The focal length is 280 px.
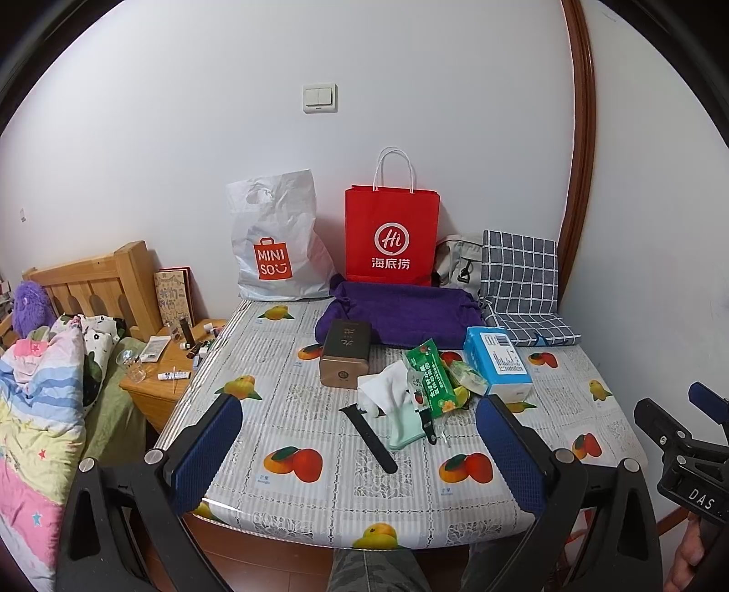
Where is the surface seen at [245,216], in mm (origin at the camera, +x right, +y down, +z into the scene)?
(-259, -226, 568)

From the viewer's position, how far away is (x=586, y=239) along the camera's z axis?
2.162 feet

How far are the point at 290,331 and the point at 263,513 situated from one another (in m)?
0.396

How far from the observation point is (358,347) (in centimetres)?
47.2

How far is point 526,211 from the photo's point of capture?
724mm

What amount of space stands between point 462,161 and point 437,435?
0.693 m

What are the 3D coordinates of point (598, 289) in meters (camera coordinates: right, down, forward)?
(0.722, -0.081, 0.621)

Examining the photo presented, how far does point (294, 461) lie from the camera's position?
352mm

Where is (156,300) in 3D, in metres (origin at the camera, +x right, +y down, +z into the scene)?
(-0.763, -0.061, 0.851)

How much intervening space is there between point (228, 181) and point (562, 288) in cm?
114.3

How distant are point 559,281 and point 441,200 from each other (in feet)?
1.675

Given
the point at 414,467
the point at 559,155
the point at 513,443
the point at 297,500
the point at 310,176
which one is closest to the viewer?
the point at 513,443

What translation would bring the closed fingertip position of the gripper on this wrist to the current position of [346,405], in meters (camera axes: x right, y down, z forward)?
(-0.021, 0.111, 0.316)

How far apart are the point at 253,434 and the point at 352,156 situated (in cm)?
68.9

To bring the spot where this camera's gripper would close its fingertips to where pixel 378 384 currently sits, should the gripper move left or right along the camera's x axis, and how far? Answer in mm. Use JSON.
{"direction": "right", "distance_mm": 28}

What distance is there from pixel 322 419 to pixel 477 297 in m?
0.520

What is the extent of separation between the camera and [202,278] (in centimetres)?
86.7

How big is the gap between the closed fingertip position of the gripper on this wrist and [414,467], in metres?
0.293

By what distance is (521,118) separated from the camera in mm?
565

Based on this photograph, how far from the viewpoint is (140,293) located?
763 mm

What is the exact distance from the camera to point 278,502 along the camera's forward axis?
0.295 metres

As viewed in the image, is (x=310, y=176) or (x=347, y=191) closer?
(x=310, y=176)

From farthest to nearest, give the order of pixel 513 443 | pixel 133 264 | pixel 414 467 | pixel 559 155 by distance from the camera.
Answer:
pixel 133 264, pixel 559 155, pixel 414 467, pixel 513 443

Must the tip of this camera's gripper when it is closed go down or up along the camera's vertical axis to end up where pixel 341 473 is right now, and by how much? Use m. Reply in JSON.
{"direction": "down", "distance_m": 0.180}

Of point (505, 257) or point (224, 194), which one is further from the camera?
point (224, 194)

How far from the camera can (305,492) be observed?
12.34 inches

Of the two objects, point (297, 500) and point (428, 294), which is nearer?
point (297, 500)
